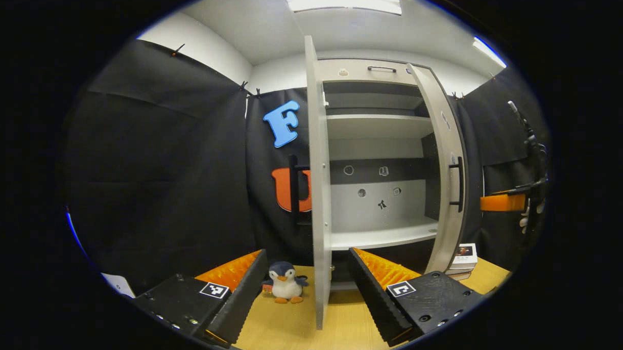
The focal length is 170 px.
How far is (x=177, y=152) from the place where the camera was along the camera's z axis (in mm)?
521

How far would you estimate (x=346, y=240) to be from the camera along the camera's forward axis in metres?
0.475

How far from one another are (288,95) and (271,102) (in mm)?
133

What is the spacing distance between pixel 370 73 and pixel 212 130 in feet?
2.547

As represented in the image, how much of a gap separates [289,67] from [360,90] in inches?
50.24

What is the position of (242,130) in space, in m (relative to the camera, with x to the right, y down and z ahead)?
(-0.433, -0.319, 0.930)

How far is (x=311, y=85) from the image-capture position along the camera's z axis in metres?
0.208

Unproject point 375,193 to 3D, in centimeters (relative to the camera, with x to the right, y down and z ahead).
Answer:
(27.7, 8.8, 66.8)

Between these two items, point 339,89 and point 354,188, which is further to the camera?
point 354,188

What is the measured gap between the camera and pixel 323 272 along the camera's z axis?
7.49 inches

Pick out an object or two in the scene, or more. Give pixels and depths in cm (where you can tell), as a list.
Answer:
- toy penguin (286, 282): 50.6 cm
- table (287, 325)
- grey cabinet (379, 238): 46.8 cm

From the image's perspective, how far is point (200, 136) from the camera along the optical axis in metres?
0.641

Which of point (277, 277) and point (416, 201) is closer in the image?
point (277, 277)

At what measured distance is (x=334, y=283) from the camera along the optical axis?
0.461m

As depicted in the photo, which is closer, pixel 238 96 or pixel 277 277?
pixel 277 277

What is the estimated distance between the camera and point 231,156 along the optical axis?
83.8 centimetres

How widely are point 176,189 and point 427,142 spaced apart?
1.117m

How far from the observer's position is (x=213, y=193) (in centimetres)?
71.5
